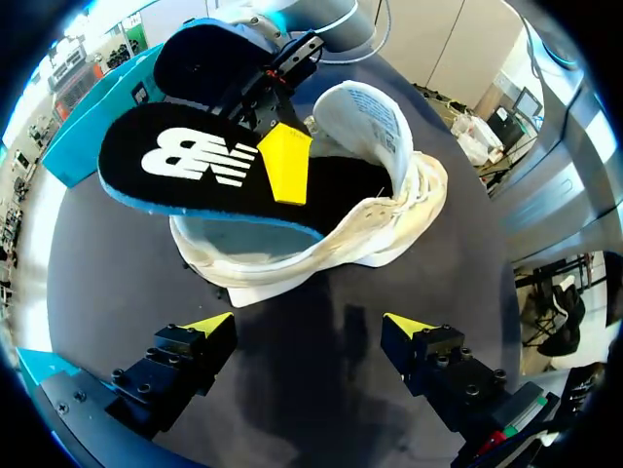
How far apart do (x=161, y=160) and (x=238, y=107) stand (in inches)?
3.46

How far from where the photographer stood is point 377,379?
0.17 meters

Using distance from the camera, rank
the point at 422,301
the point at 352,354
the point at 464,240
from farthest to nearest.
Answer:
the point at 464,240
the point at 422,301
the point at 352,354

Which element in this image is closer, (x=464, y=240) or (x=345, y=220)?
(x=345, y=220)

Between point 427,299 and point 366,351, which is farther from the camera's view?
point 427,299

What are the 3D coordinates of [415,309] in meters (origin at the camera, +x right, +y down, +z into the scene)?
(0.118, 0.079, 0.200)

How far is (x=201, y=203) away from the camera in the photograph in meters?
0.07

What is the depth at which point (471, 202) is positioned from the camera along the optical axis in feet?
0.85

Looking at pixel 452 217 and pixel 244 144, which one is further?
pixel 452 217

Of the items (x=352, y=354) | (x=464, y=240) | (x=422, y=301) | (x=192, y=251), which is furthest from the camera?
(x=464, y=240)

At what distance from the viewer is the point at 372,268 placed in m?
0.21

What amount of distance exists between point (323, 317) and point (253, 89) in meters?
0.20

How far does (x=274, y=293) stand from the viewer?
0.20m

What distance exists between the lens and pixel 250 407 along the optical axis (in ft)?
0.51

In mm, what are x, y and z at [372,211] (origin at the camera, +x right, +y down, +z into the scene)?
(37, -16, 116)

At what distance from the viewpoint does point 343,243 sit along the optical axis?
0.421ft

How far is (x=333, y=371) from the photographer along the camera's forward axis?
6.87 inches

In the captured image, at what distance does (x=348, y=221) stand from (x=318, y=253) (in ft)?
0.09

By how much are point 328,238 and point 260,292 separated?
10.7 cm

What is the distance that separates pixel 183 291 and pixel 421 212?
259 mm

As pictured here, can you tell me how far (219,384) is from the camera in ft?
0.52

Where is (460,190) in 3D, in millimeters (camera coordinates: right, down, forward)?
(249, -79, 266)

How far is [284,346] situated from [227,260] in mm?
116
